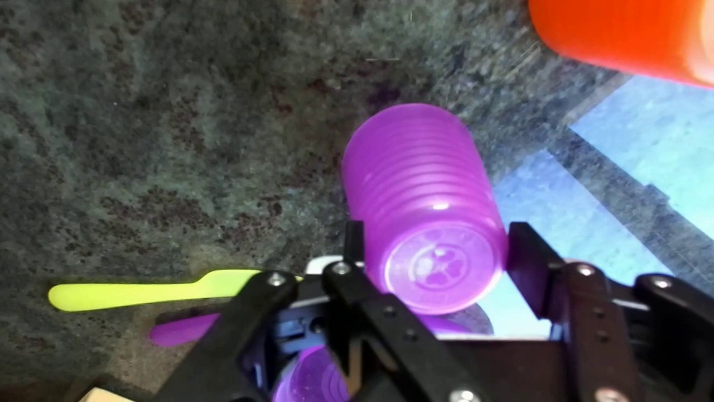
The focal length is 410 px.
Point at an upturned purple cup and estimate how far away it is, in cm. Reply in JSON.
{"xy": [420, 168], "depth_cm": 16.2}
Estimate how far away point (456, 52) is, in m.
0.199
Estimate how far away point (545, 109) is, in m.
0.217
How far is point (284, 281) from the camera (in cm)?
11.5
